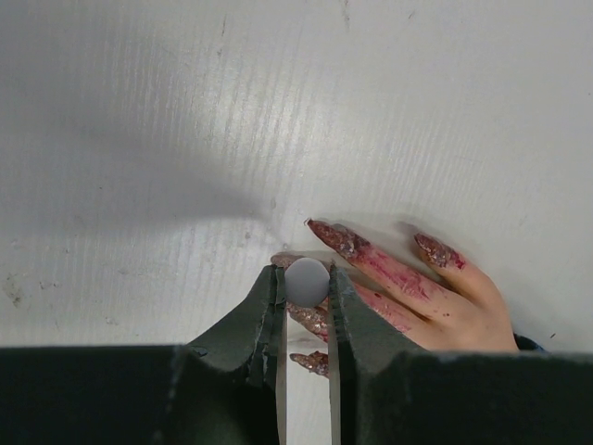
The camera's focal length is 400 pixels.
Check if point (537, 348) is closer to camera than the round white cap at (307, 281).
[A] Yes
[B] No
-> [B]
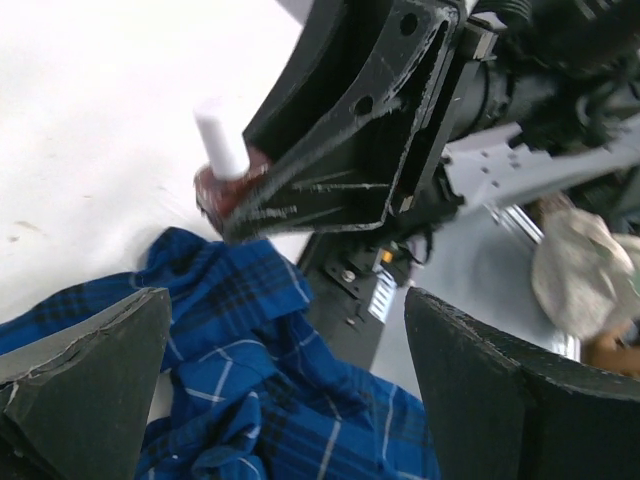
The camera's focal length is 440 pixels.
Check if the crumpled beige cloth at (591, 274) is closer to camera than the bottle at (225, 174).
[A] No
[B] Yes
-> [A]
